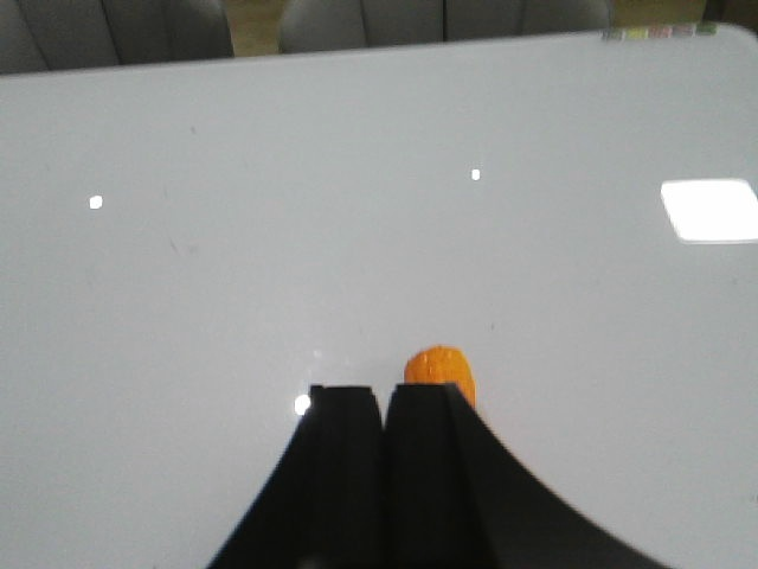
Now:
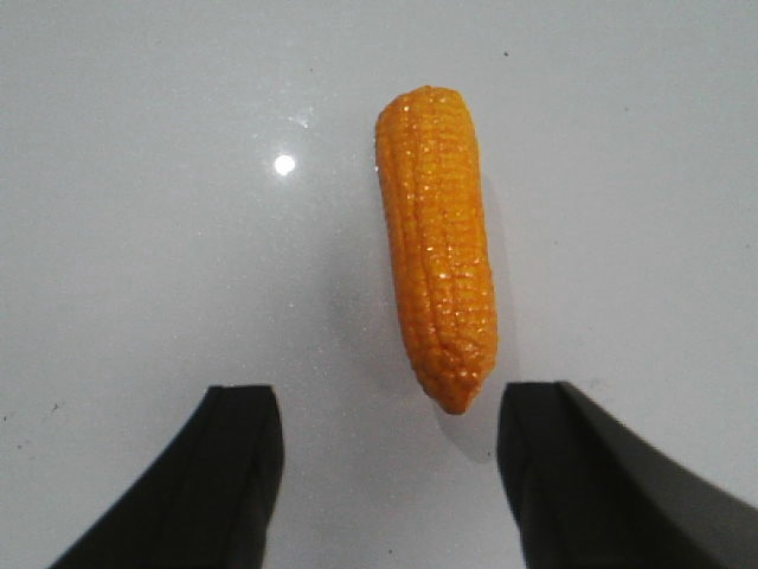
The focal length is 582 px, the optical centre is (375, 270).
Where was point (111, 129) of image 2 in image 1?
[220, 366]
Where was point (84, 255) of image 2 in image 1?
[191, 454]
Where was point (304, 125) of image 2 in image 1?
[351, 367]
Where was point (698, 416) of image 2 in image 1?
out of view
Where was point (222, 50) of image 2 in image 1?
[300, 316]
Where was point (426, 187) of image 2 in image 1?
hidden
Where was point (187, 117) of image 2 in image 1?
[273, 359]
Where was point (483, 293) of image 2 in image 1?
hidden
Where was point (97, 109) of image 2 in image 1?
[212, 352]
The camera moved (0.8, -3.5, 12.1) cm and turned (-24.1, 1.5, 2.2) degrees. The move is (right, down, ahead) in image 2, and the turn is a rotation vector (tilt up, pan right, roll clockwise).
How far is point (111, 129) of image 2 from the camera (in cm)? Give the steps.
Same point in image 1: (220, 366)
Lens distortion: small
Corrected for the turn = (220, 366) rotated by (24.1, -1.5, -2.2) degrees = (199, 123)
Parallax in x = 199 - 111 = 88 px
Pixels from centre = 199 - 375 = -176 px
Depth = (focal length · move right - pixels from centre · move ahead) / parallax = (582 · 0.8 - (-176) · 12.1) / 88 = (465.6 - (-2129.6)) / 88 = 2595.2 / 88 = 29.5 cm
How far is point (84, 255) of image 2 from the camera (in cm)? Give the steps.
Same point in image 1: (191, 454)
Lens distortion: small
Corrected for the turn = (191, 454) rotated by (24.1, -1.5, -2.2) degrees = (185, 211)
Parallax in x = 185 - 84 = 101 px
Pixels from centre = 185 - 375 = -190 px
Depth = (focal length · move right - pixels from centre · move ahead) / parallax = (582 · 0.8 - (-190) · 12.1) / 101 = (465.6 - (-2299)) / 101 = 2764.6 / 101 = 27.4 cm
